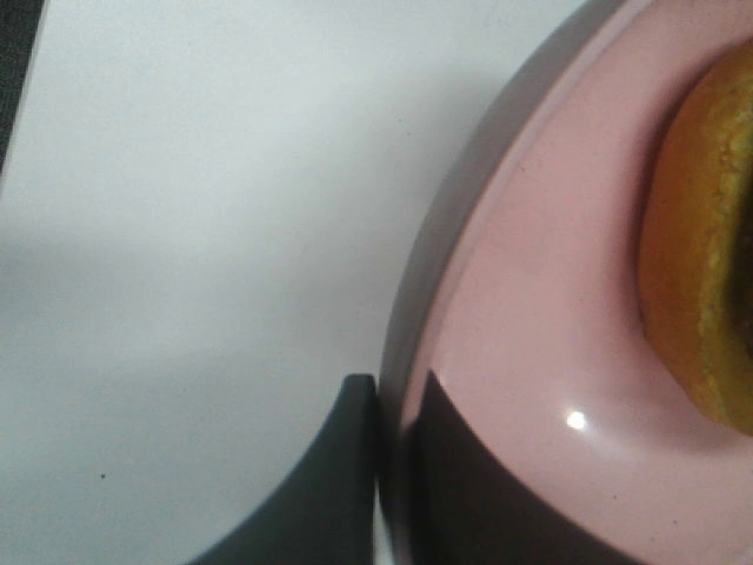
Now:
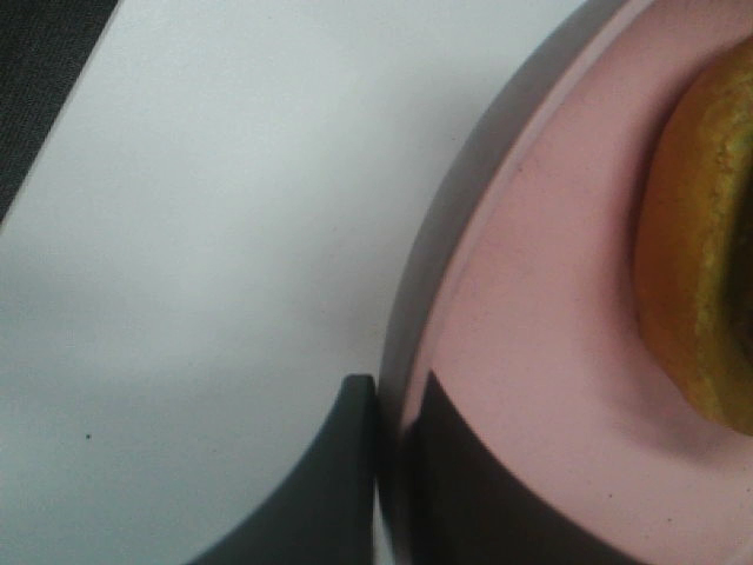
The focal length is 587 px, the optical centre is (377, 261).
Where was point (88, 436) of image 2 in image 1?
[100, 475]
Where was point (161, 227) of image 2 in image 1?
[124, 271]
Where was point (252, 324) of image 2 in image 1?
[233, 339]
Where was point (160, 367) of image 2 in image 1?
[154, 399]
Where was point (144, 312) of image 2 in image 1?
[126, 353]
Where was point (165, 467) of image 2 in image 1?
[179, 485]
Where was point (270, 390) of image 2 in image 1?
[263, 395]
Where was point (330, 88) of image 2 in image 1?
[263, 96]
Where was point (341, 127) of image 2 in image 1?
[283, 132]
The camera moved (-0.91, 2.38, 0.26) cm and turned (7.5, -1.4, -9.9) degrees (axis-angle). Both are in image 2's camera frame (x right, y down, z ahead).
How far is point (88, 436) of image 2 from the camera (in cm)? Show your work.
Match in image 1: (100, 475)
Lens distortion: small
Corrected for the turn = (100, 475) rotated by (-7.5, 1.4, 9.9) degrees = (63, 510)
Disparity in y = 510 - 436 = 74 px
Pixels from centre = 510 - 261 = 249 px
Depth = (focal length × move down - pixels from centre × move ahead) / disparity = (587 × 2.38 - 249 × 0.26) / 74 = (1397.06 - 64.74) / 74 = 1332.32 / 74 = 18.0 cm
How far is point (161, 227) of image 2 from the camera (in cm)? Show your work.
Match in image 1: (124, 271)
Lens distortion: small
Corrected for the turn = (124, 271) rotated by (-7.5, 1.4, 9.9) degrees = (135, 305)
Disparity in y = 305 - 227 = 78 px
Pixels from centre = 305 - 261 = 44 px
Depth = (focal length × move down - pixels from centre × move ahead) / disparity = (587 × 2.38 - 44 × 0.26) / 78 = (1397.06 - 11.44) / 78 = 1385.62 / 78 = 17.8 cm
